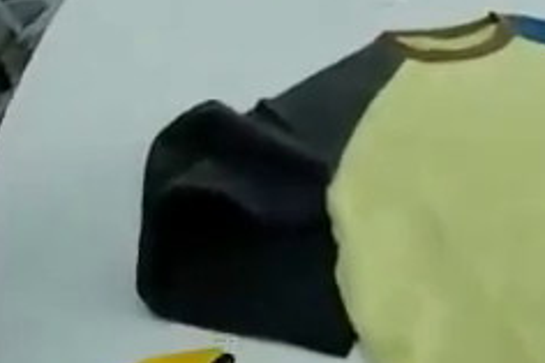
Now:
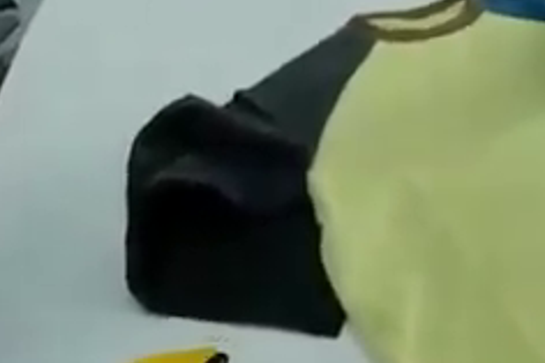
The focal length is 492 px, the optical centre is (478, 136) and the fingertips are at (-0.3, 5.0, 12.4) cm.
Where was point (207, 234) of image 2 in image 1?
[221, 244]
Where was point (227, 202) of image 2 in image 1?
[244, 213]
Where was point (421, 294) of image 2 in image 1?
[434, 320]
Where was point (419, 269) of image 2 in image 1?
[434, 294]
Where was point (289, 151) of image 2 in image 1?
[309, 166]
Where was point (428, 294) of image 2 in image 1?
[441, 321]
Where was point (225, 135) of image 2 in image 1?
[246, 144]
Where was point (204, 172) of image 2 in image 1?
[222, 180]
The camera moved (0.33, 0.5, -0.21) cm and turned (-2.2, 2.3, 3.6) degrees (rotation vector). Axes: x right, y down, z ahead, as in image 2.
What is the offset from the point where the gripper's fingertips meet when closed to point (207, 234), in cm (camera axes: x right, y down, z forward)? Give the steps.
In image 1: (221, 244)
Lens distortion: too large to triangulate
Depth ~ 25.5 cm
Right of the camera ~ -16.0 cm
Down from the camera ~ 5.8 cm
Offset = (right, down, depth) - fingertips = (-16.0, 5.8, 25.5) - (-0.3, 5.0, 12.4) = (-15.7, 0.8, 13.1) cm
Between the fingers? no
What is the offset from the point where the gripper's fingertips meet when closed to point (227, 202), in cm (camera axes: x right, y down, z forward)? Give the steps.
In image 1: (244, 213)
Lens distortion: too large to triangulate
Depth ~ 25.9 cm
Right of the camera ~ -14.7 cm
Down from the camera ~ 3.9 cm
Offset = (right, down, depth) - fingertips = (-14.7, 3.9, 25.9) - (-0.3, 5.0, 12.4) = (-14.4, -1.1, 13.5) cm
Between the fingers? no
